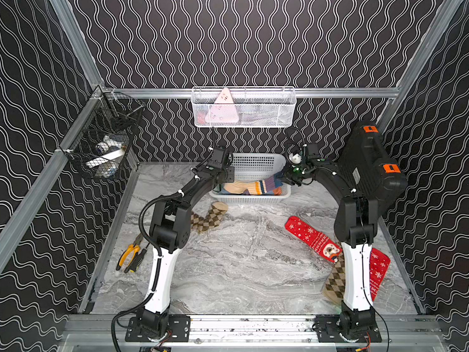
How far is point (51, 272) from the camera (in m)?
0.705
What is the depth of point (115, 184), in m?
1.079
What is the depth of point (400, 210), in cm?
94.8
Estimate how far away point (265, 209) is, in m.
1.056
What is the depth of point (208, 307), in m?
0.804
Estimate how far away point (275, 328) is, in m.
0.772
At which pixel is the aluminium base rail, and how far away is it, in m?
(216, 328), 0.772 m
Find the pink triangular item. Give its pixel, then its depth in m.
(224, 110), 0.878 m
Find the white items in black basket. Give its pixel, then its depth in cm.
(107, 162), 74.4 cm
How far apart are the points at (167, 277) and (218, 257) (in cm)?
29.6
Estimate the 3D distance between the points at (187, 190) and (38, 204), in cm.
38.3
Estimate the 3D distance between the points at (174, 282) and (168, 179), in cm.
50.6
